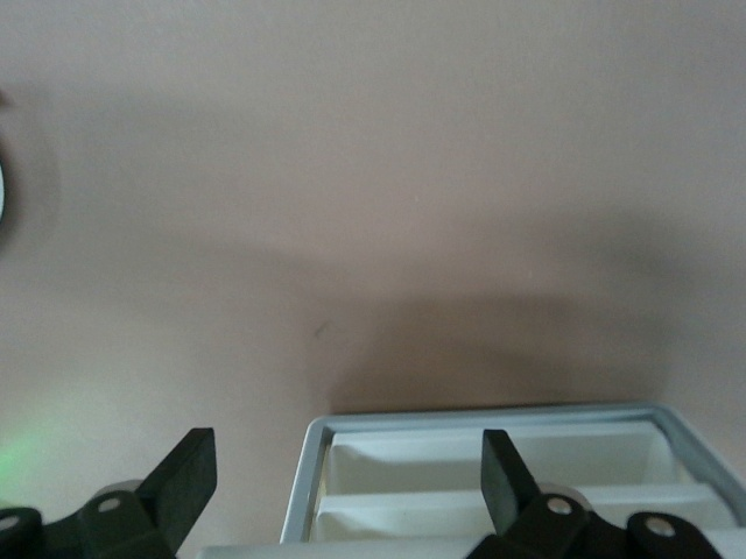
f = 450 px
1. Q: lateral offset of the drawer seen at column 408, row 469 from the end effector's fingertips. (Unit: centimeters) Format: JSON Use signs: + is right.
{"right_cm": 3.5}
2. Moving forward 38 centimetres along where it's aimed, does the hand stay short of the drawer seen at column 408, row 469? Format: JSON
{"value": false}
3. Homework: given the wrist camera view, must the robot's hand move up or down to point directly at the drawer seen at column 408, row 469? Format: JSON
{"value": "down"}
